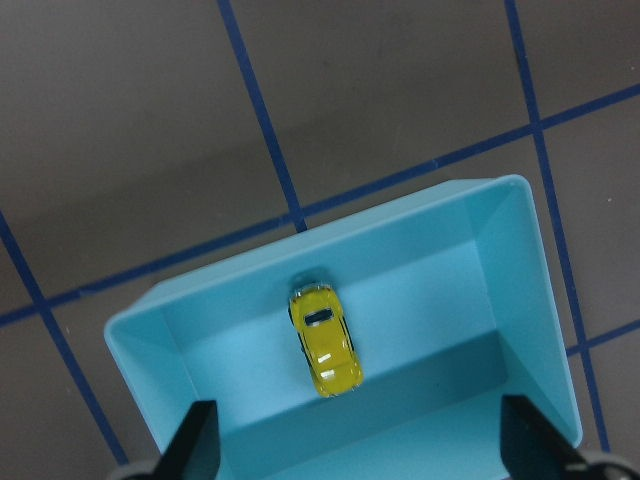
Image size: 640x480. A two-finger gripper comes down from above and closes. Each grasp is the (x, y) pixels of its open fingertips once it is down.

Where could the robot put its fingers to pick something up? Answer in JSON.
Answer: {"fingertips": [[292, 347], [356, 324]]}

